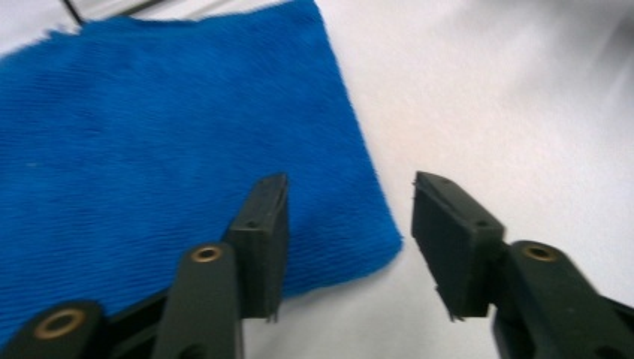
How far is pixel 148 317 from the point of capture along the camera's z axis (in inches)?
2.51

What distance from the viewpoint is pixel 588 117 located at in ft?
0.648

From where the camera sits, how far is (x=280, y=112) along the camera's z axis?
0.160m

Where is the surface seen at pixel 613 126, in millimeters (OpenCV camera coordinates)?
(180, -32, 195)

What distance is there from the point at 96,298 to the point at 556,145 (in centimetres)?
22.9

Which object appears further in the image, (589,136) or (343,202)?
(589,136)

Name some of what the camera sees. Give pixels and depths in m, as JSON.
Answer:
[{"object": "cloth", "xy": [172, 127], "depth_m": 0.151}]

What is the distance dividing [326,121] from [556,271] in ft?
0.376

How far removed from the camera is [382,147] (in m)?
0.173

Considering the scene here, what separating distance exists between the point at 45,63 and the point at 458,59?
23.4 centimetres

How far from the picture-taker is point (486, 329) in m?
0.131

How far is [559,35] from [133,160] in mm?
295

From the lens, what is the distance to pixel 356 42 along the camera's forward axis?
215mm

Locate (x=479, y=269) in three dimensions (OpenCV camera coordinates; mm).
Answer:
(36, 20, 72)

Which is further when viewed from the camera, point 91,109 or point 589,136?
point 589,136

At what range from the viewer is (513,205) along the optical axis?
0.162 m

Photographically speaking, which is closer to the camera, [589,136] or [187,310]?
[187,310]

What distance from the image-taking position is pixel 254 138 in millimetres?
152
